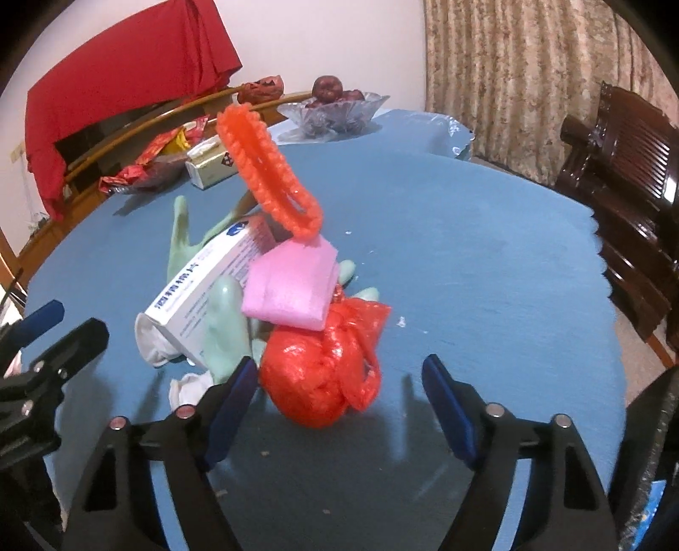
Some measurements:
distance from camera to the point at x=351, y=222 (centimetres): 25.4
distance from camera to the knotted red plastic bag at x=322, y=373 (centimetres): 11.0
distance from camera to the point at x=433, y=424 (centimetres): 12.0
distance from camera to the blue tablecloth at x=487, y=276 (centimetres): 18.7
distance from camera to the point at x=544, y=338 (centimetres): 14.2
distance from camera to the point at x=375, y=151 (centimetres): 39.4
